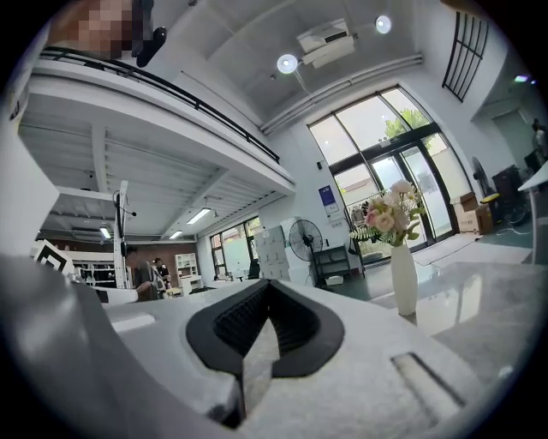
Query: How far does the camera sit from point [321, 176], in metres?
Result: I'd estimate 3.101 metres.
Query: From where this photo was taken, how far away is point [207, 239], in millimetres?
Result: Approximately 5539 millimetres.
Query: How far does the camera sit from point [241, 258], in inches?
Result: Somewhere near 184.6 inches.
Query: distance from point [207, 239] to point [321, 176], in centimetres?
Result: 527.6 centimetres or so.
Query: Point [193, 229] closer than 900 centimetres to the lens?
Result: yep
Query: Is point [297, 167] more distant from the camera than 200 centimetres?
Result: yep
